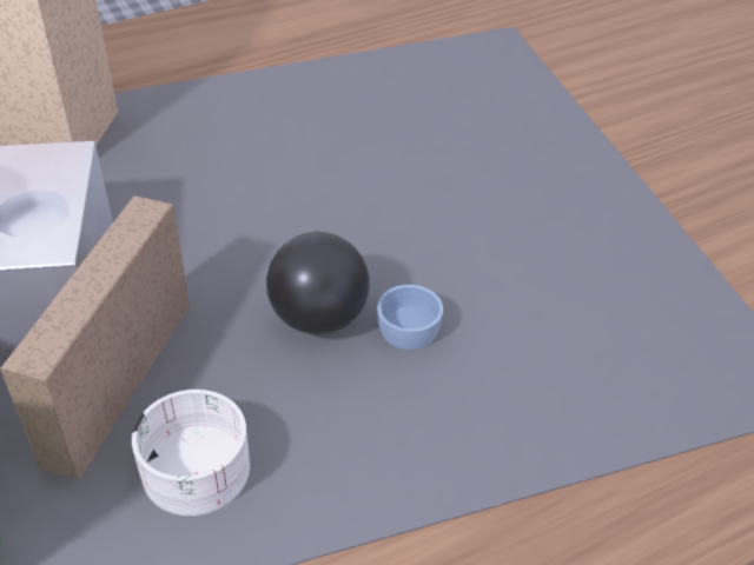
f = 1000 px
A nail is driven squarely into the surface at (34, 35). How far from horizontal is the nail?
Approx. 0°.
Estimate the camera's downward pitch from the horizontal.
Approx. 44°.
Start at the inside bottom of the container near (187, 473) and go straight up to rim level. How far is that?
Approx. 1.0in.
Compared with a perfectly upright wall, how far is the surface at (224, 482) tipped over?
Approx. 1°.
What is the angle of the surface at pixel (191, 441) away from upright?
Approx. 90°.
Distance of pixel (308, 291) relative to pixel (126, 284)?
Approx. 3.6in.
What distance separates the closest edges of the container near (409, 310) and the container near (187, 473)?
Approx. 3.9in.
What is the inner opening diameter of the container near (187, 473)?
Approx. 1.9in.
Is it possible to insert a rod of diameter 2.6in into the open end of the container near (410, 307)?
No.
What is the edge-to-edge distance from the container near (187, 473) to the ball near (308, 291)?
Approx. 2.5in.
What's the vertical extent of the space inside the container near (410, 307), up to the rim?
Approx. 0.6in.
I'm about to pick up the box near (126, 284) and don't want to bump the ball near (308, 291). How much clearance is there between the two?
Approx. 1.9in.
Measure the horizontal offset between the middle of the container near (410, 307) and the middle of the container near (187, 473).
Approx. 5.7in.
